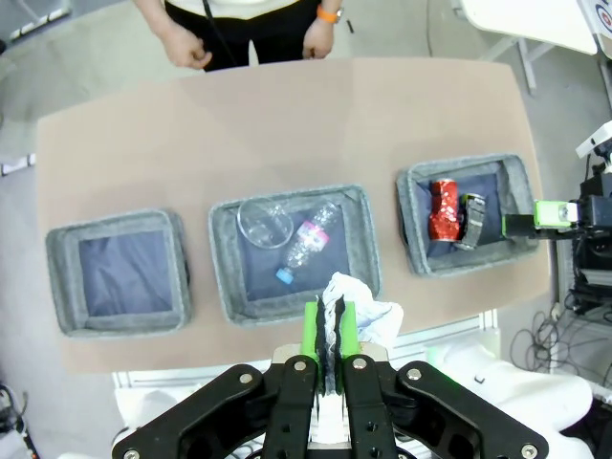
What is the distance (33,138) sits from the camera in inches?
56.40

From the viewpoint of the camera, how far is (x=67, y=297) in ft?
1.954

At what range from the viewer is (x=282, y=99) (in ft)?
2.213

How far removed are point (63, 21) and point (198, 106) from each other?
1.853m

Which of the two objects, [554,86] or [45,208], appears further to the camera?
[554,86]

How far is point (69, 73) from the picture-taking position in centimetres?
146.1

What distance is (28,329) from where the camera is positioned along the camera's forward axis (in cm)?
140.0

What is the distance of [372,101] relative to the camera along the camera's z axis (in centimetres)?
69.2

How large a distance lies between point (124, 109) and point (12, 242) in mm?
1470

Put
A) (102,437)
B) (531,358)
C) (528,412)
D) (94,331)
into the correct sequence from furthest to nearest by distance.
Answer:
(531,358), (102,437), (94,331), (528,412)

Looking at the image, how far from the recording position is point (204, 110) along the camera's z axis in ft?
2.164

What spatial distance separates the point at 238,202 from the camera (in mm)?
585

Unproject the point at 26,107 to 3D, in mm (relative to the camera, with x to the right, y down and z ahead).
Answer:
(-1639, -736, 1428)

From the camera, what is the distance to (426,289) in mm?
698

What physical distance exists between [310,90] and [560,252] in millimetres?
1800

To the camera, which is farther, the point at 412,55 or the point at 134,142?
the point at 412,55

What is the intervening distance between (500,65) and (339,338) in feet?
2.969

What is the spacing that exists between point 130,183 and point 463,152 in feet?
2.354

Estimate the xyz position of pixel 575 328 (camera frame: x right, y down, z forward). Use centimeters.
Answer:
(165.0, 58.2, 164.8)

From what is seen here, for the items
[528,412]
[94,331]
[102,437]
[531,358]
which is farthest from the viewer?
[531,358]

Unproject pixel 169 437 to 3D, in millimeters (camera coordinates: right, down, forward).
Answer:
(-38, 56, 79)

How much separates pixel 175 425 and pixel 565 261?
2.159 m

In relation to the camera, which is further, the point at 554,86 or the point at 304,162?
the point at 554,86
